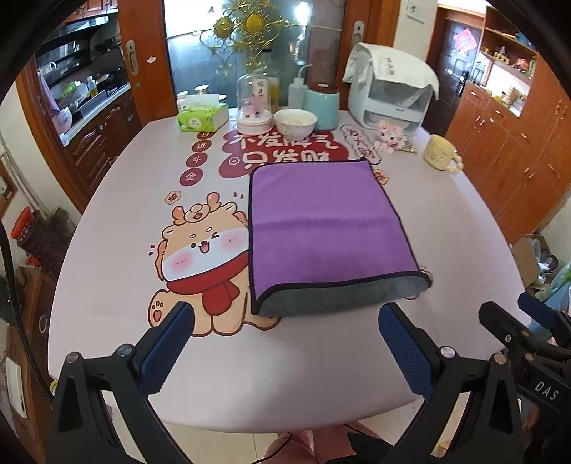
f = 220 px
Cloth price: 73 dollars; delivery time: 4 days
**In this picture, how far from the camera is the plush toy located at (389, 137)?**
517 mm

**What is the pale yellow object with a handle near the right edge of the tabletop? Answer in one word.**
Mug

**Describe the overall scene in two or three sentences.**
A pale table decorated with a cartoon animal in a red scarf has a purple cloth with a grey band spread out on it. Jars, a bowl, a mug and other household items stand toward the back and side of the table. Wooden cabinets and doors surround it, and dark robotic grippers show at the bottom of the view.

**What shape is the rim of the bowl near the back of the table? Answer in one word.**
Round

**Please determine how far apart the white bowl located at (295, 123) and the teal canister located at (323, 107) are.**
94 mm

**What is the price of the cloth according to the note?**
73 dollars

